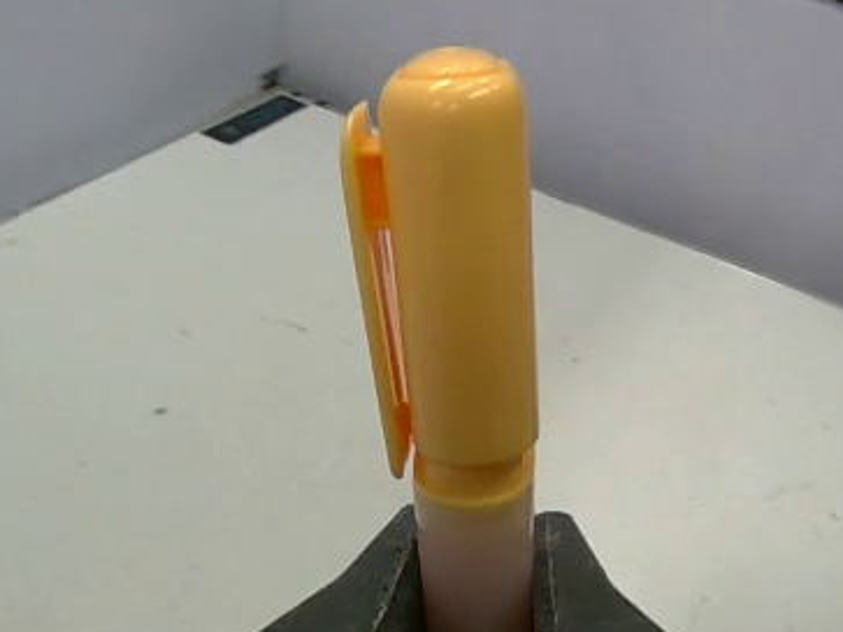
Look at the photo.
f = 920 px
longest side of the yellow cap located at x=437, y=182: 1.8 in
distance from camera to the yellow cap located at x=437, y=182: 3.4 in
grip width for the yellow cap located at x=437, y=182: 0.7 in
